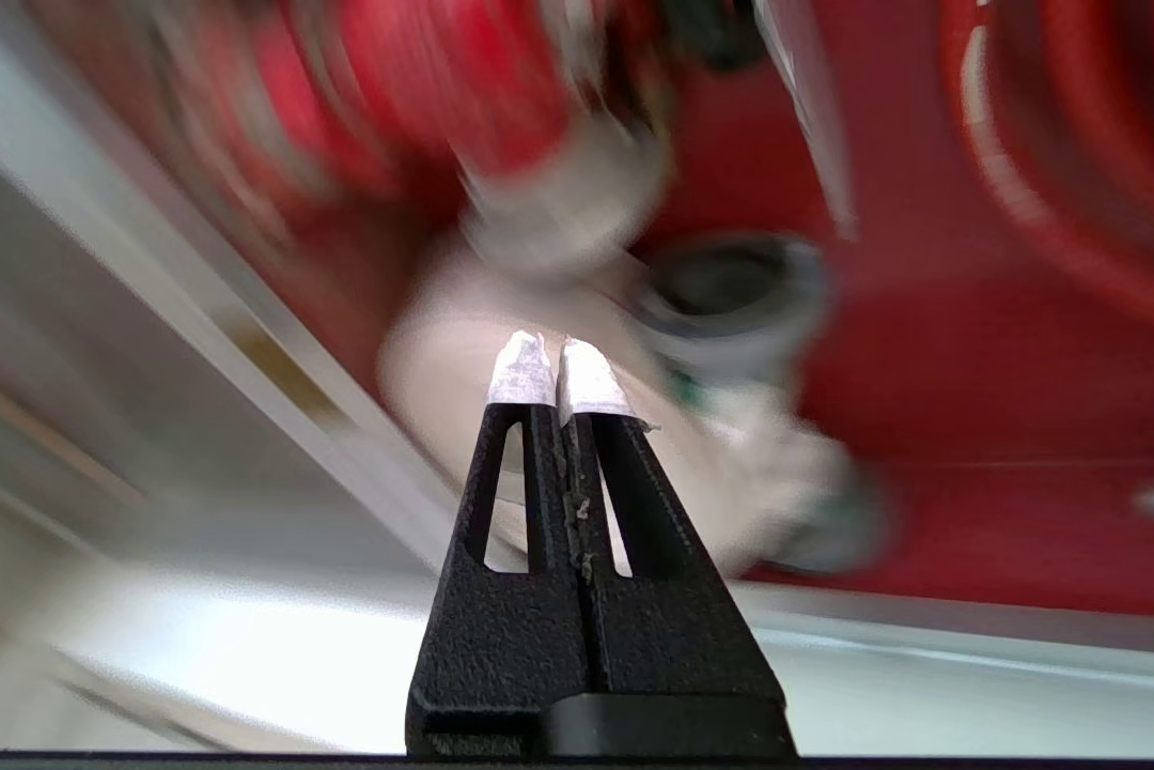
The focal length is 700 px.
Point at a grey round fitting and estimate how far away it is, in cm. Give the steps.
Pixel: (730, 313)
Endpoints: (634, 313), (831, 302)
Apparent span = √((831 − 634)² + (313 − 302)²) = 197 px
Physical span ≈ 10.3 cm
Distance from the camera = focal length × physical span / apparent span = 700 × 10.3 / 197 = 36.6 cm
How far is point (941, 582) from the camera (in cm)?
47.6
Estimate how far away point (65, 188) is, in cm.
33.4
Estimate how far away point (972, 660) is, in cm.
40.2
